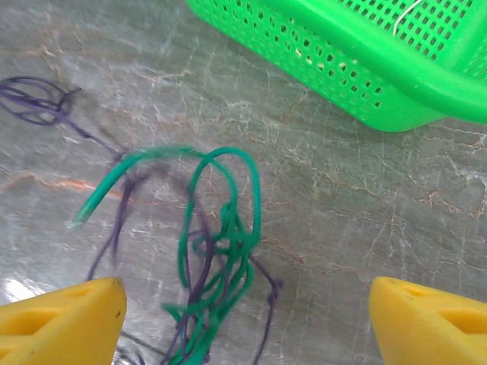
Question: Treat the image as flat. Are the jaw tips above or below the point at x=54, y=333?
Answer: above

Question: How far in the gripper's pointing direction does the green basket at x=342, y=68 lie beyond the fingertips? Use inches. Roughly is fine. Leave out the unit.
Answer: 4

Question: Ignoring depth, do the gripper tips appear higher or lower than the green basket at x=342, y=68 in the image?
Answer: lower

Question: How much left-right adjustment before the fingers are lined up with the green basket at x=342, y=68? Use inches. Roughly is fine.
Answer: right 2

